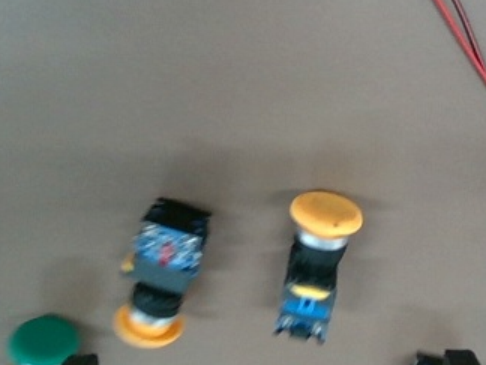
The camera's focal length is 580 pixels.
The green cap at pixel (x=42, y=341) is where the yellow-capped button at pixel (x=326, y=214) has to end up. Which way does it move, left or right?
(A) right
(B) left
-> (B)
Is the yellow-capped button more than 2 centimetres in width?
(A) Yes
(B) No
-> (A)
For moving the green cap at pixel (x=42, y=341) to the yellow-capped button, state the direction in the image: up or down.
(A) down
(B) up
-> (B)
